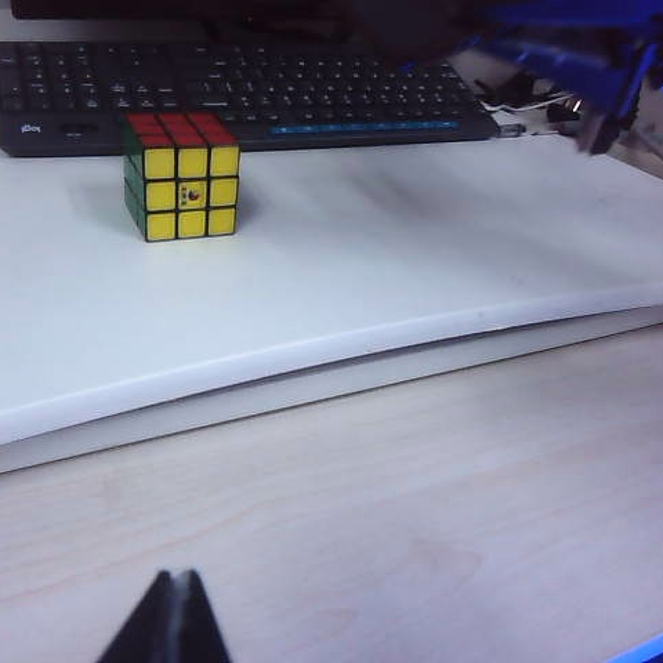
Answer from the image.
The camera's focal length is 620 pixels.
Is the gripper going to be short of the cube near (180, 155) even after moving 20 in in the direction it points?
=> no
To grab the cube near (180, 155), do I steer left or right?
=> left
